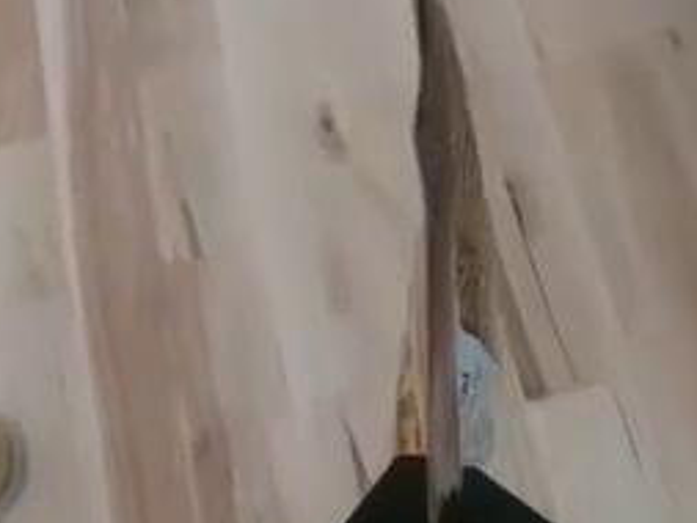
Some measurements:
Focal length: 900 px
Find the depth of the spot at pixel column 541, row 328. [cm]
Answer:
Somewhere near 36 cm.
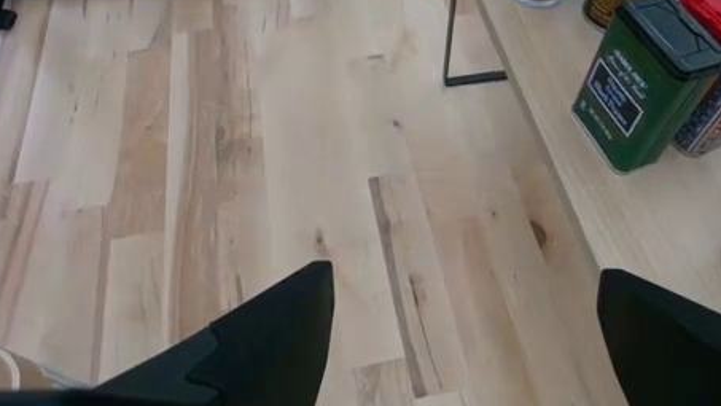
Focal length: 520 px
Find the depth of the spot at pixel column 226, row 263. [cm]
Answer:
Somewhere near 44 cm.
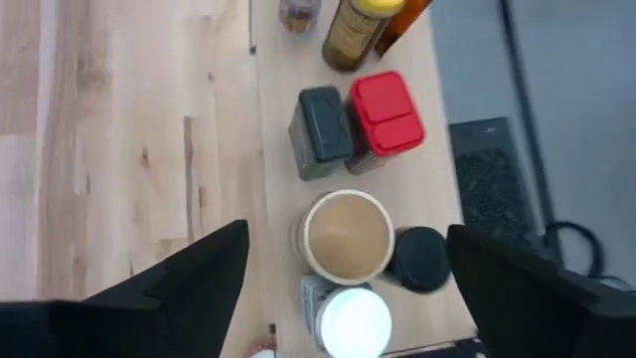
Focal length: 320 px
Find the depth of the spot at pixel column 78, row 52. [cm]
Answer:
Somewhere near 44 cm.
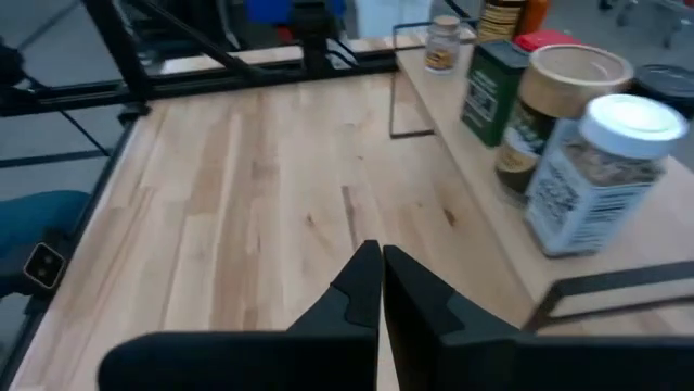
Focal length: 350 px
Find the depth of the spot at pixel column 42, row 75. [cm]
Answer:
Somewhere near 237 cm.
